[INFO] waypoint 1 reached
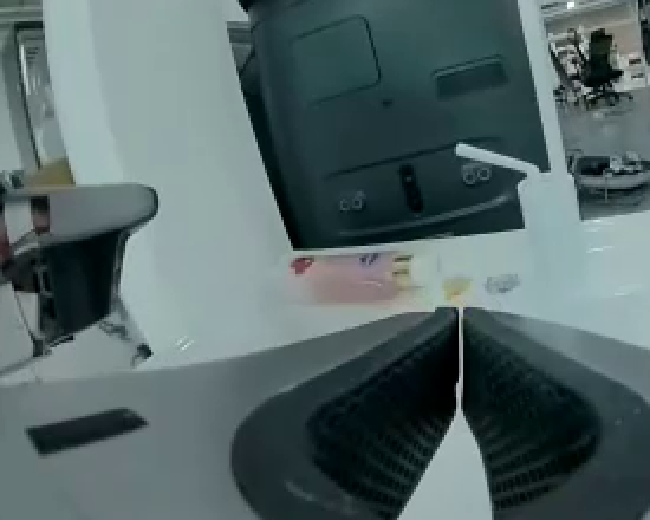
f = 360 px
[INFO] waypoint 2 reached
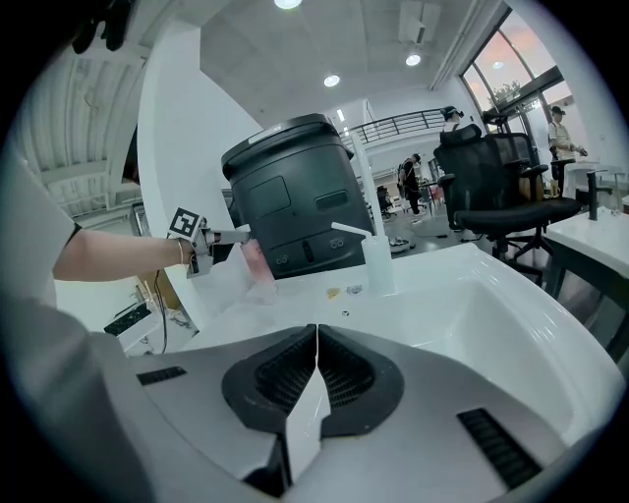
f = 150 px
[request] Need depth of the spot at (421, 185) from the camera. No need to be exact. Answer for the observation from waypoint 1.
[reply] Close to 593mm.
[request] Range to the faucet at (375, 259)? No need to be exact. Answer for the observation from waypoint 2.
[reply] The camera is 295mm from the faucet at (375, 259).
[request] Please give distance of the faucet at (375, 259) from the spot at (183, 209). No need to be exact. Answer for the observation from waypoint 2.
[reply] Estimated: 421mm.
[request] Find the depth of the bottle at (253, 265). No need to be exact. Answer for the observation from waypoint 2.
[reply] The depth is 383mm.
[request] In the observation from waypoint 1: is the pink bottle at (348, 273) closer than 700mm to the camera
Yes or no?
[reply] yes
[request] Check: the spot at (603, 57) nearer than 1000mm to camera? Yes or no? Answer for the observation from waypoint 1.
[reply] no
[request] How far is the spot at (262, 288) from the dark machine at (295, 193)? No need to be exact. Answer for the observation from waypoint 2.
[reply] Straight line: 353mm.
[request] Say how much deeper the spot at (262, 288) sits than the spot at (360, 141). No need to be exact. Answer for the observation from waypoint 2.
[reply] 159mm.
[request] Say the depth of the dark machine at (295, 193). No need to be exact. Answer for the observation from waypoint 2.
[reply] About 527mm.
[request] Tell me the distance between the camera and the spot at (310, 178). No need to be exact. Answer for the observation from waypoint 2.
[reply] That's 514mm.
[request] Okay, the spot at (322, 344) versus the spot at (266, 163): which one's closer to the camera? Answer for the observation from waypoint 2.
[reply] The spot at (322, 344) is in front.
